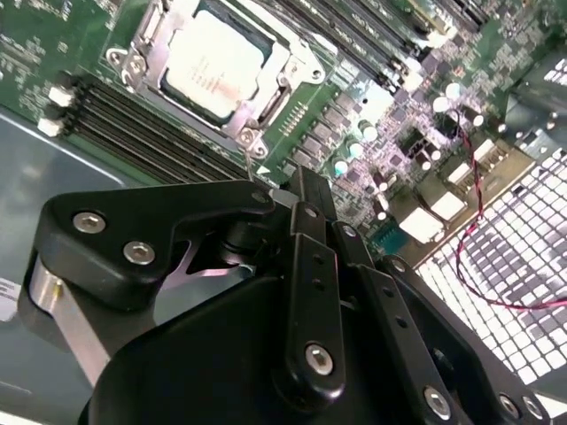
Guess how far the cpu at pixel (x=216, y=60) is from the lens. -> 7.2 in.
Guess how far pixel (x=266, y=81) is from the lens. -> 7.5 in.
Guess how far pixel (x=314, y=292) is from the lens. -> 3.2 in.
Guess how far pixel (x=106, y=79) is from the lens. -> 7.7 in.
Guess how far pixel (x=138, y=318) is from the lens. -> 2.9 in.
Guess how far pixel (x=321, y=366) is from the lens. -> 2.5 in.
